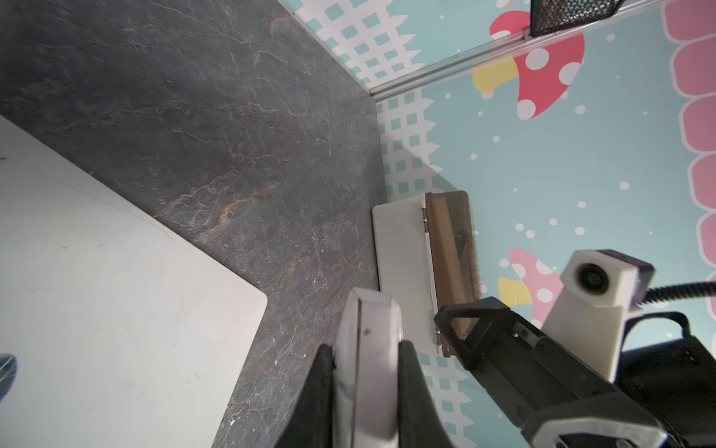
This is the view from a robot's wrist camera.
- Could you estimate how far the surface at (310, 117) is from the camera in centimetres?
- 42.4 centimeters.
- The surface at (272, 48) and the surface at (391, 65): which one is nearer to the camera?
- The surface at (272, 48).
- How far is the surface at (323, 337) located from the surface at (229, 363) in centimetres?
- 16.5 centimeters.
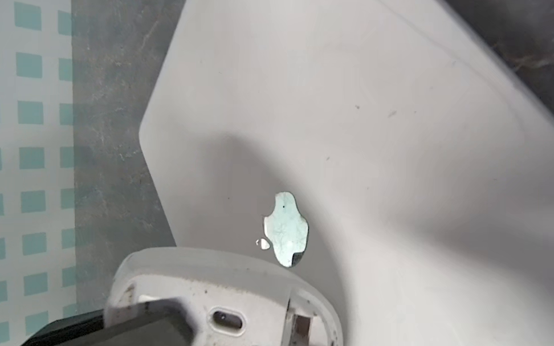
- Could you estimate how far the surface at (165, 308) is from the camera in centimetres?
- 15.2 centimeters.
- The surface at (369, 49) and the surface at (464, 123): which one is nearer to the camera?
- The surface at (464, 123).
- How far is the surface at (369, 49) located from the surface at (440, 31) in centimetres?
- 2.7 centimeters.
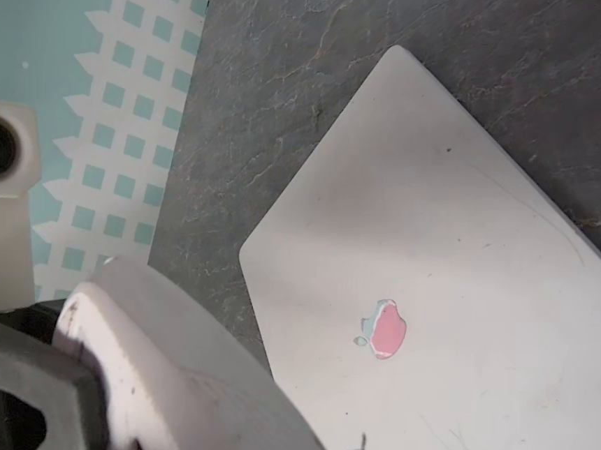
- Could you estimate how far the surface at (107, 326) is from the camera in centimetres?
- 9.5 centimeters.
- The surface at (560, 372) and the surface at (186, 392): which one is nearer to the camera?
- The surface at (186, 392).
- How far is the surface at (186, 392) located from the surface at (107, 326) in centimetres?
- 2.6 centimeters.
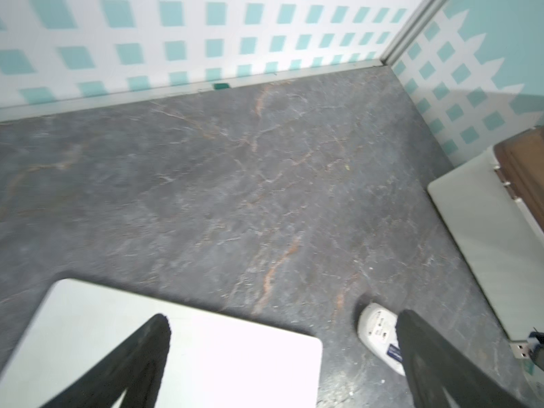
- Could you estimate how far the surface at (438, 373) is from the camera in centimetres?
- 6.9 centimeters.
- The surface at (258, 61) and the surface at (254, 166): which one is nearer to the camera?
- The surface at (254, 166).
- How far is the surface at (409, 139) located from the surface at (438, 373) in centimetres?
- 53.8 centimeters.
